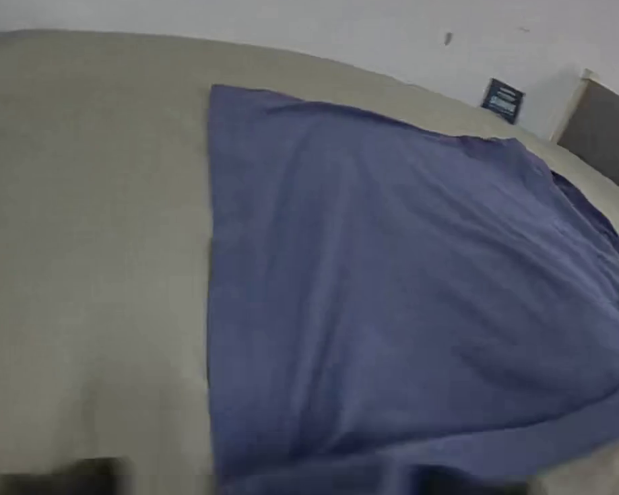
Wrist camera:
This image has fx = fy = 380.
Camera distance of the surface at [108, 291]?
The camera is separated from the surface at [108, 291] by 18.5 centimeters.
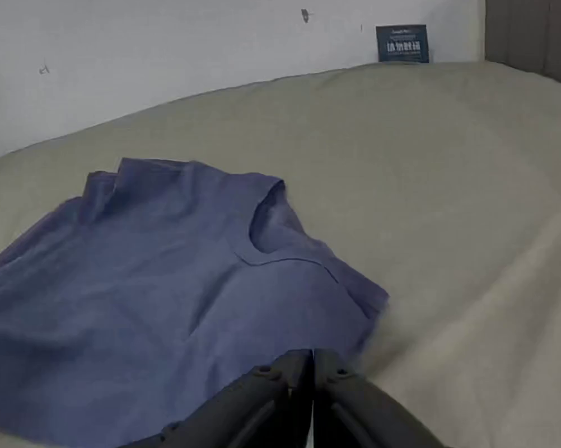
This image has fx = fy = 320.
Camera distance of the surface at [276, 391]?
The camera is separated from the surface at [276, 391] by 7.7 centimeters.
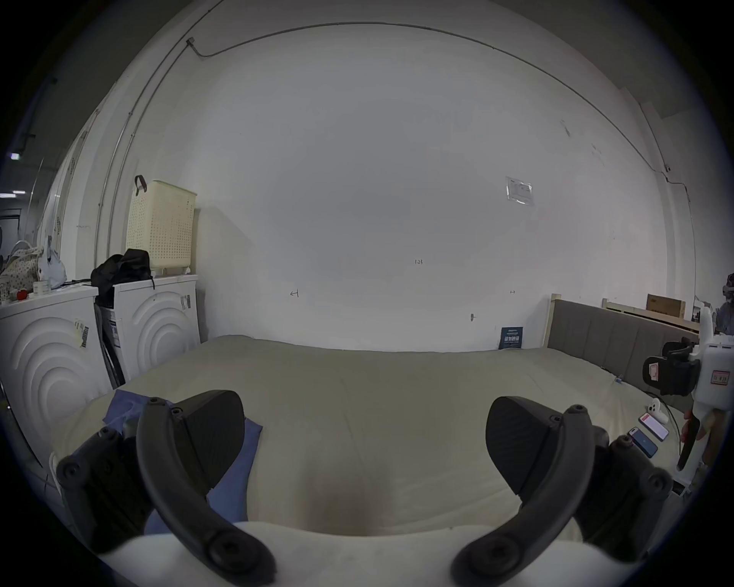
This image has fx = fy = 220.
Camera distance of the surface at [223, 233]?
The camera is separated from the surface at [223, 233] by 106.3 centimeters.
